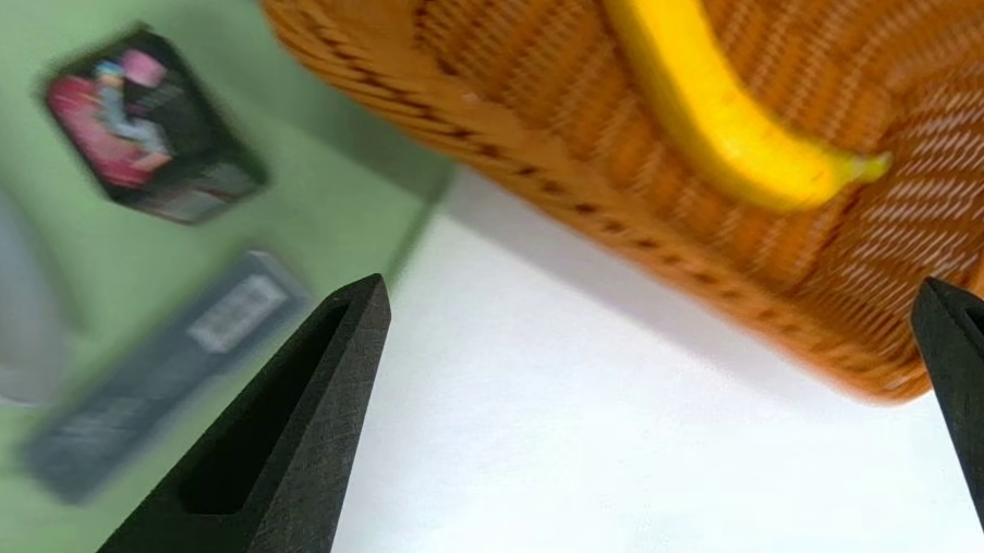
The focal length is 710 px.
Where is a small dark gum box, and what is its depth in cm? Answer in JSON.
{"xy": [168, 160], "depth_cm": 21.6}
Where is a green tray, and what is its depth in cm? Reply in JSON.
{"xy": [2, 2], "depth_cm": 27.0}
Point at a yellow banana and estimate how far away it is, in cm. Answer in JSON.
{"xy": [768, 166], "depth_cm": 31.4}
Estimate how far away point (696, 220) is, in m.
0.340
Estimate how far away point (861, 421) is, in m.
0.384
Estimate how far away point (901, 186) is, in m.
0.343
